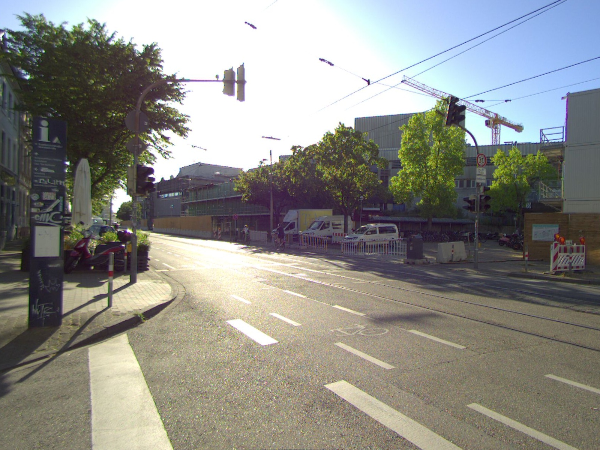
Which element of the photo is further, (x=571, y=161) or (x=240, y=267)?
(x=571, y=161)

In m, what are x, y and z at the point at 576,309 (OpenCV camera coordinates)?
(5.60, 1.65, 7.58)

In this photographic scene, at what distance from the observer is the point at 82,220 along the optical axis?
13.8 metres

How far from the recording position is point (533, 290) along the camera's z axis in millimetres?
9990

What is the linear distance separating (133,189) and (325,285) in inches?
219

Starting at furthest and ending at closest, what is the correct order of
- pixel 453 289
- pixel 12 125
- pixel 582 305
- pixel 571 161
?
1. pixel 12 125
2. pixel 571 161
3. pixel 453 289
4. pixel 582 305

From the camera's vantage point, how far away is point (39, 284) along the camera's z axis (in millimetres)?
5084

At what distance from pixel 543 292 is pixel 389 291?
13.9 feet

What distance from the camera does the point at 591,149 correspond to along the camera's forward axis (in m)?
19.8

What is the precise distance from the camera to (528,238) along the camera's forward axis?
20599mm

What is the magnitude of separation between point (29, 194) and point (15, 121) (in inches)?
1177

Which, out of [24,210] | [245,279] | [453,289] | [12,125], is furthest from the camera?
[12,125]

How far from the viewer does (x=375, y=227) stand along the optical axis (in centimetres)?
2975

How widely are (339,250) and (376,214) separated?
29.7 metres

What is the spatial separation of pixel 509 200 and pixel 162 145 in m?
40.3

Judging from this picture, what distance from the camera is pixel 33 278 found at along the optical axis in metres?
4.99

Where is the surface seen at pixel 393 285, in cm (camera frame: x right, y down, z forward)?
(256, 159, 1022)

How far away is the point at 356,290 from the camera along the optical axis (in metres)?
9.01

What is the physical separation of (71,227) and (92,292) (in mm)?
4718

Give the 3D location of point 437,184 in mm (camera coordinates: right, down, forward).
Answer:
(15303, -4379, 41615)

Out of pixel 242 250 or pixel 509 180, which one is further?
pixel 509 180

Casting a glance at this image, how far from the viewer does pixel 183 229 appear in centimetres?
6139

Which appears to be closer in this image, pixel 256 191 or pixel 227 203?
pixel 256 191
